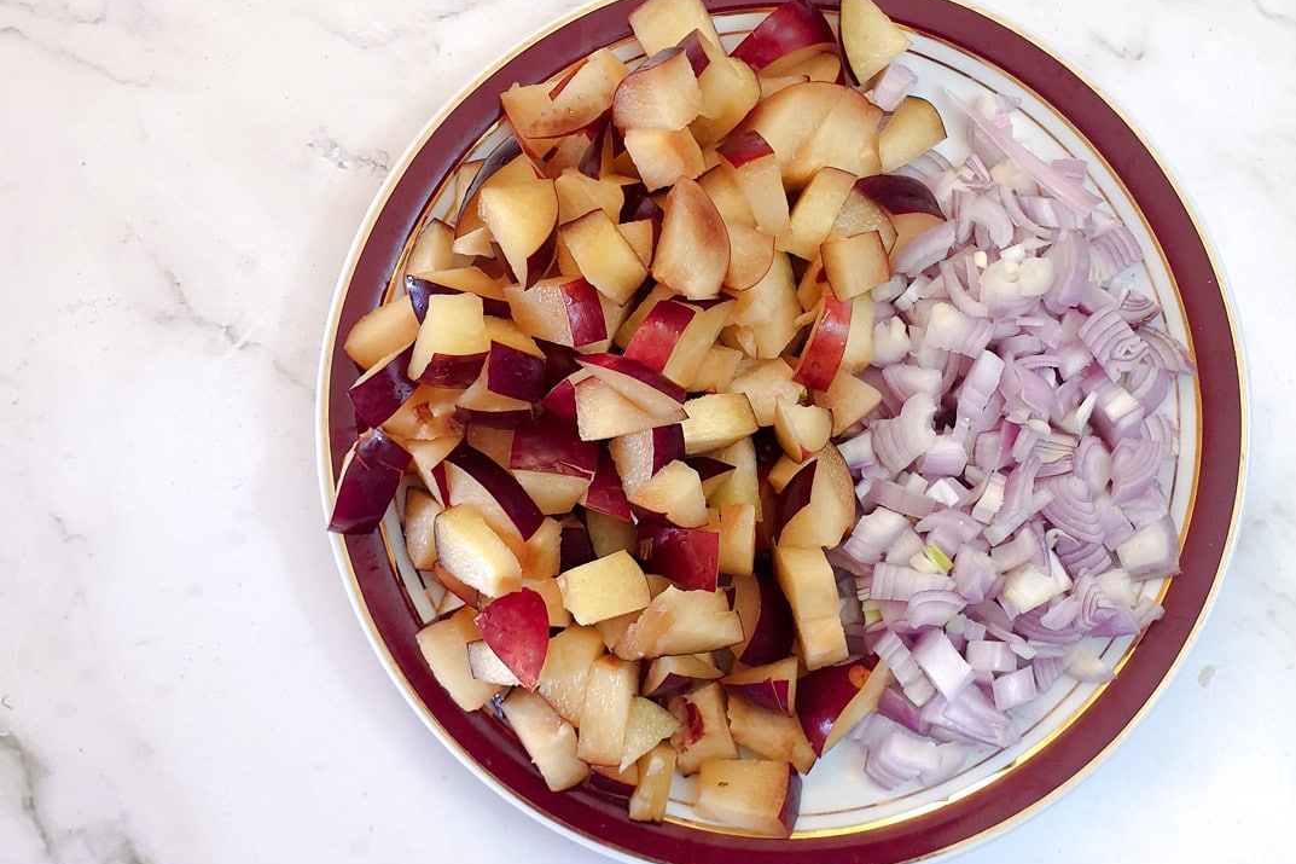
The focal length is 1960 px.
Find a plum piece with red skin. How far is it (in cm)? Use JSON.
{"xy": [516, 633], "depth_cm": 40.7}
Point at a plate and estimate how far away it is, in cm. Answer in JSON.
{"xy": [834, 784], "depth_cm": 43.1}
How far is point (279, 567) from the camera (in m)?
0.463
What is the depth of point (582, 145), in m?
0.429
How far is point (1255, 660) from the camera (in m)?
0.463
